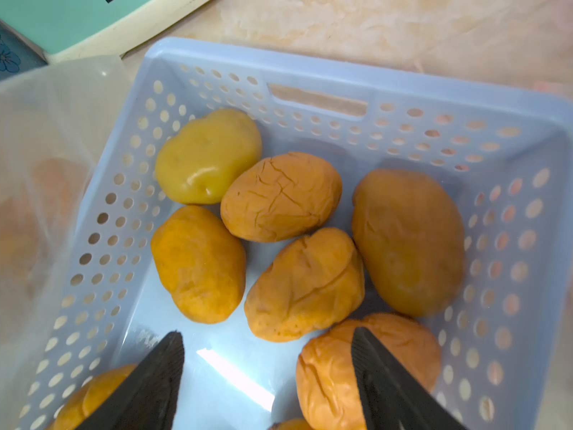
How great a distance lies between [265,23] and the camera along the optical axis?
24.9cm

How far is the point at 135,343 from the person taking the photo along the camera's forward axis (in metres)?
0.217

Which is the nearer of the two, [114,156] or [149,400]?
[149,400]

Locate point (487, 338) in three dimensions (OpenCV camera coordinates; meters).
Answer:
(0.101, 0.058, 0.133)

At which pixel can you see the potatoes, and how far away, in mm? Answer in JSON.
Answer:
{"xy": [282, 197], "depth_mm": 158}

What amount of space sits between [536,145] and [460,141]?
30mm

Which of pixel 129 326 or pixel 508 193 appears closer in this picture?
pixel 508 193

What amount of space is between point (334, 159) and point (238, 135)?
83 millimetres

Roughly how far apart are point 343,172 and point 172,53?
156mm

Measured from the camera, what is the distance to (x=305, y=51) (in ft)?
0.772

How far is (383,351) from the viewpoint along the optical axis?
8.6cm

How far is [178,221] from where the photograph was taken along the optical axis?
17.6 cm

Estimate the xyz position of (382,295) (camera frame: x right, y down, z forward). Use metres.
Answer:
(0.058, 0.046, 0.156)

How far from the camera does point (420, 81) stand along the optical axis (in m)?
0.131

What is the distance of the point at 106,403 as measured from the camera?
60 mm

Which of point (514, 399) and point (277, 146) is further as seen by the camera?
point (277, 146)

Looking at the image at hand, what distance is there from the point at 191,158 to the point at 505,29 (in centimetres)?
27.3

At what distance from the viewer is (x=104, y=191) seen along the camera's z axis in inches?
6.31
